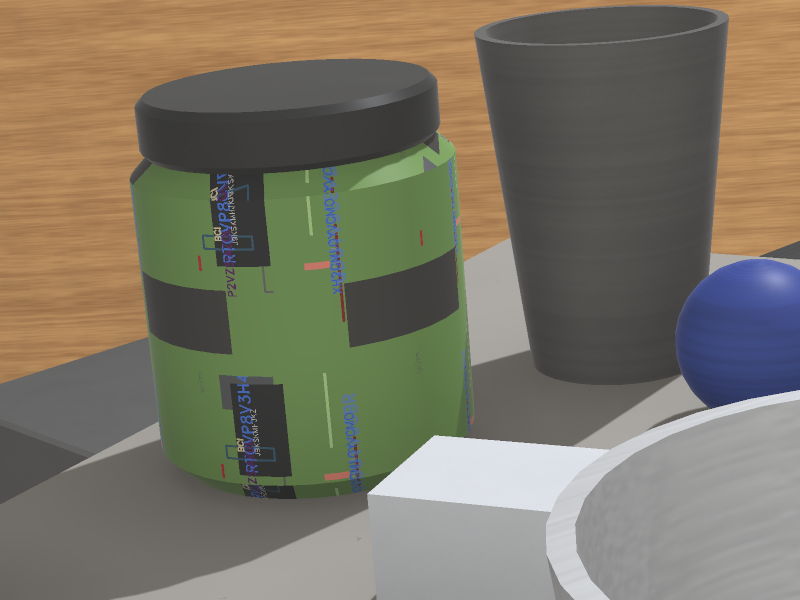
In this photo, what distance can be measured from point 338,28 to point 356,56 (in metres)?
0.046

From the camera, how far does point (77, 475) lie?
1.662ft

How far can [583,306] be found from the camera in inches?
21.05

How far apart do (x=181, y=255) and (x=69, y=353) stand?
2.443 meters

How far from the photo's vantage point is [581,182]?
520mm

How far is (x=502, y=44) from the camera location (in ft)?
1.702

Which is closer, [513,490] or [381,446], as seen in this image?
[513,490]

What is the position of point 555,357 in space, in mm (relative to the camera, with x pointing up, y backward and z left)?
(-16, -548, -44)

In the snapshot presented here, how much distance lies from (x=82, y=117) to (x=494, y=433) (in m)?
2.319

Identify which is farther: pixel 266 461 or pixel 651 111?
pixel 651 111

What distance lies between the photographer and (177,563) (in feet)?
1.462

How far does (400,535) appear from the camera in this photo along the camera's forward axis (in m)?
0.398

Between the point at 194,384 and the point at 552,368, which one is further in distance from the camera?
the point at 552,368

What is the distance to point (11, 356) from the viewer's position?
2.874 m

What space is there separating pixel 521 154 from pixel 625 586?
0.324 metres

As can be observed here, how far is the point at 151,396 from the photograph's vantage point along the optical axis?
6.099 ft

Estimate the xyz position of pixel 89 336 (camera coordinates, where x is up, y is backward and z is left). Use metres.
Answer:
(-0.054, -2.855, 0.461)
